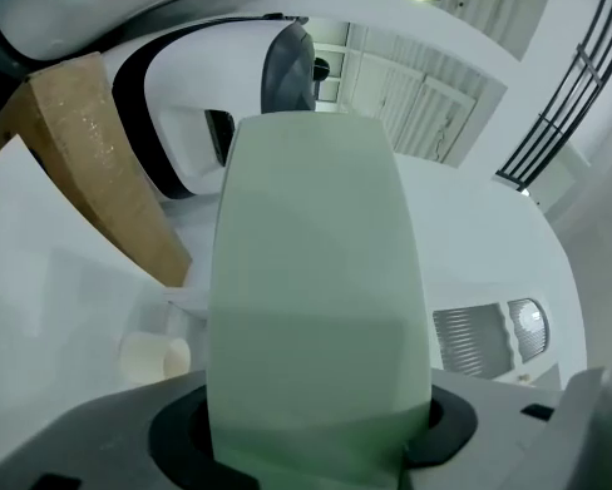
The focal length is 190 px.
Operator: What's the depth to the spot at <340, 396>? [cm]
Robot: 5.7
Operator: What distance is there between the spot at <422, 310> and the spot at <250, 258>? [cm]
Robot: 7.6
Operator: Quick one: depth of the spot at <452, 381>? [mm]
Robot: 66
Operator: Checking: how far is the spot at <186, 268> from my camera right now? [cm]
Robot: 53.2
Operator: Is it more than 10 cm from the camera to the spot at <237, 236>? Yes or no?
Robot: no
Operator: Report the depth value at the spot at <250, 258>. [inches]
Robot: 3.0
